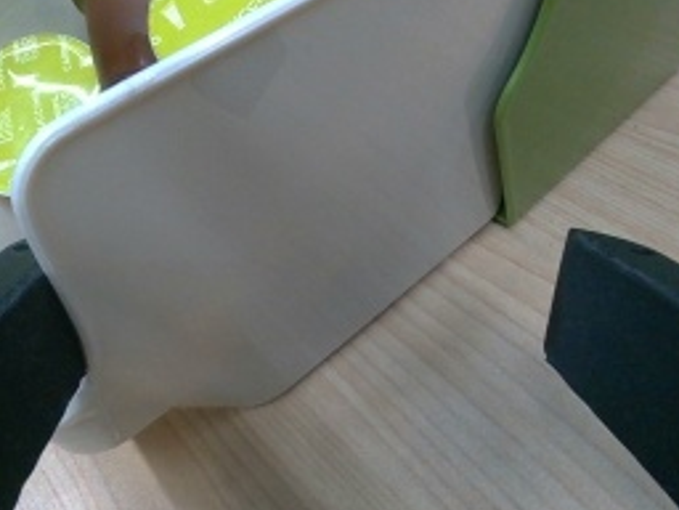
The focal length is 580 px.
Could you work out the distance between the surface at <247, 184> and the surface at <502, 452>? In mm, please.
106
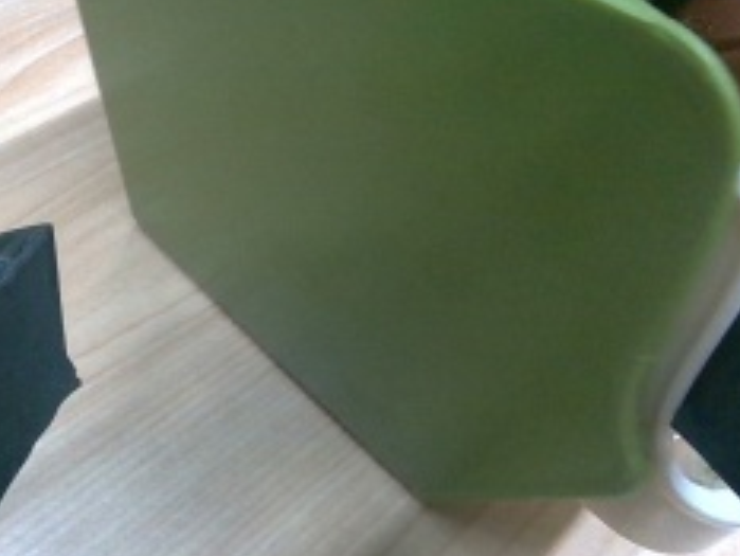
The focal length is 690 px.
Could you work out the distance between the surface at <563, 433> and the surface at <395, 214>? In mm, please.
41
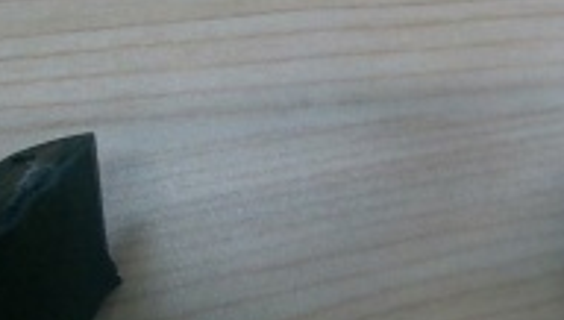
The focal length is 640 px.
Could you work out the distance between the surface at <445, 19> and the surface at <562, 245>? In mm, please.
47
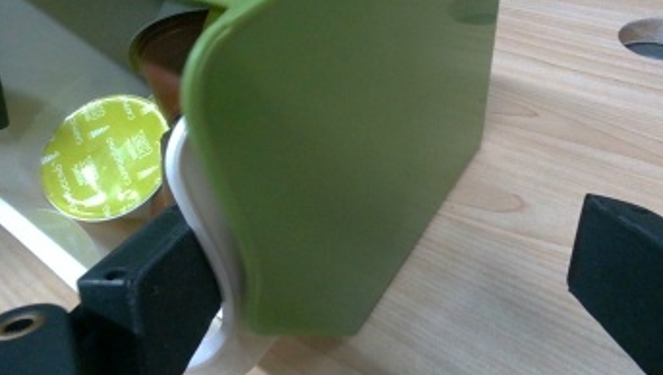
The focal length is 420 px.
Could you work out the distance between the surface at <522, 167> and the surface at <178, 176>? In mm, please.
178
